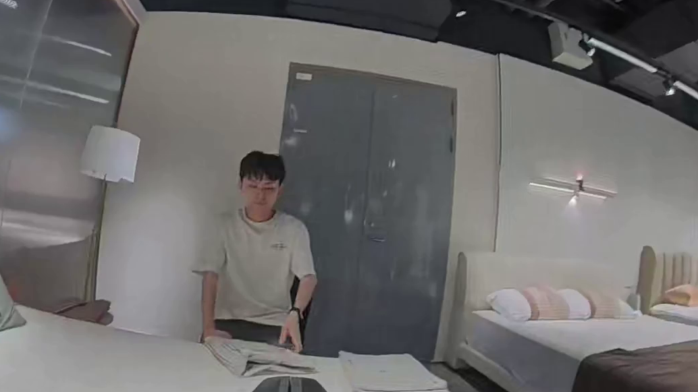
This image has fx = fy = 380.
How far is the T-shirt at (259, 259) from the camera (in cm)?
171.5
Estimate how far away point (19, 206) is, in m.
1.763
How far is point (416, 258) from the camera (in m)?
2.938
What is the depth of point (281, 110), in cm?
293.0
